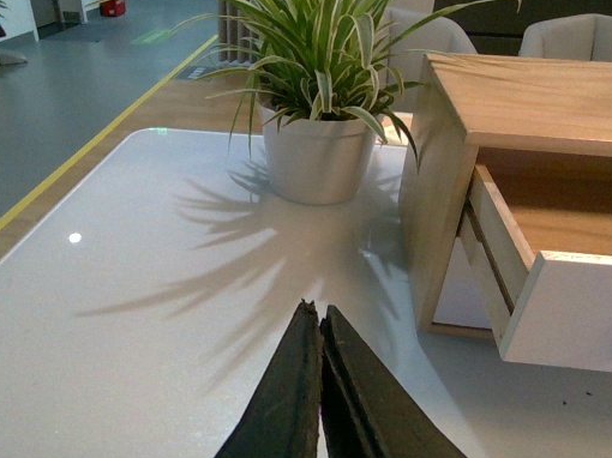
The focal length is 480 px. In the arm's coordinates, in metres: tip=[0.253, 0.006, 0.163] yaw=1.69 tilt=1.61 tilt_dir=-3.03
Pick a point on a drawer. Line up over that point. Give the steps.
Drawer: pixel (579, 308)
Spot straight below the gripper: below the picture
Gap right in the picture ≈ 0.160 m
Gap up in the picture ≈ 0.123 m
Picture right, in the arm's axes = (cos(yaw), sin(yaw)) = (cos(1.69), sin(1.69)) = (-0.119, 0.993)
Picture up, in the arm's axes = (-sin(yaw), cos(yaw)) = (-0.993, -0.119)
Move = gap right × picture right + gap up × picture up = 0.160 × (-0.119, 0.993) + 0.123 × (-0.993, -0.119) = (-0.141, 0.144) m
Goal = tip + move = (0.253, 0.006) + (-0.141, 0.144) = (0.112, 0.150) m
Distance to move = √((-0.141)² + 0.144²) = 0.202 m
Lined up before the move (within 0.02 m)? 0.202 ≥ 0.02, so no
